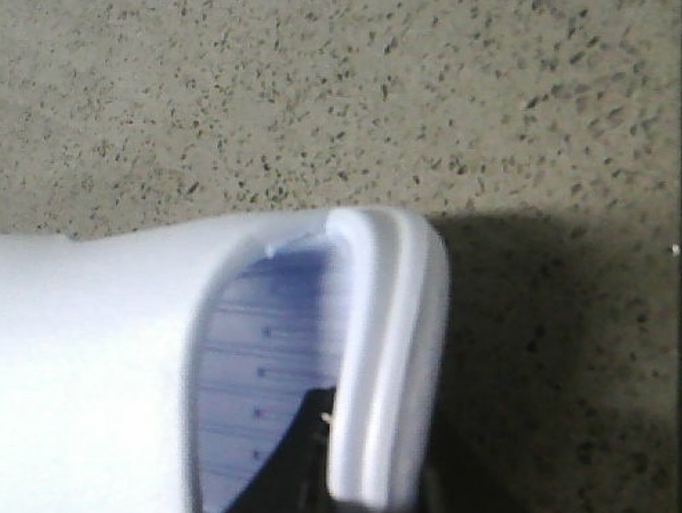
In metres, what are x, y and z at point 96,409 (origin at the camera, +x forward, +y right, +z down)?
(0.124, -0.045, 0.028)

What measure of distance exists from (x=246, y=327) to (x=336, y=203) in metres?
0.06

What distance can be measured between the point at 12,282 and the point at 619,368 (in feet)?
0.43

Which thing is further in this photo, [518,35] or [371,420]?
[518,35]

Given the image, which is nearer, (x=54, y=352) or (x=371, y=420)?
(x=371, y=420)

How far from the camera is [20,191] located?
28.9 cm

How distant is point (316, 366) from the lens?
0.13 m

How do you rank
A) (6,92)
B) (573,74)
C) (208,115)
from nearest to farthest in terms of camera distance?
(573,74), (208,115), (6,92)

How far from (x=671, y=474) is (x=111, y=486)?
3.96 inches

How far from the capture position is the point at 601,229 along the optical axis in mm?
133

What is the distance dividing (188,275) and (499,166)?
0.245 ft

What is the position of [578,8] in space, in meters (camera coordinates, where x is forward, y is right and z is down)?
(0.148, 0.053, -0.056)

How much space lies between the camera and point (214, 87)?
0.734 feet

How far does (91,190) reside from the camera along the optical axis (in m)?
0.25

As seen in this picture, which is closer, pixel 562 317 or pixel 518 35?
pixel 562 317

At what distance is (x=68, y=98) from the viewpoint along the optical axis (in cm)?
28.4

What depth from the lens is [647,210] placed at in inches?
5.06

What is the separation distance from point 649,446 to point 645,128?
0.203 ft

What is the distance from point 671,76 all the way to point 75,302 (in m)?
0.13

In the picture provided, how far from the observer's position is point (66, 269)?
5.63 inches

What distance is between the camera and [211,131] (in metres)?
0.22

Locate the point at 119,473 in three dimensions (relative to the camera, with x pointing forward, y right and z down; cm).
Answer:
(12.2, -4.0, 4.0)

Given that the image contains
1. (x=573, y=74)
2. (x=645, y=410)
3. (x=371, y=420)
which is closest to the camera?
(x=371, y=420)
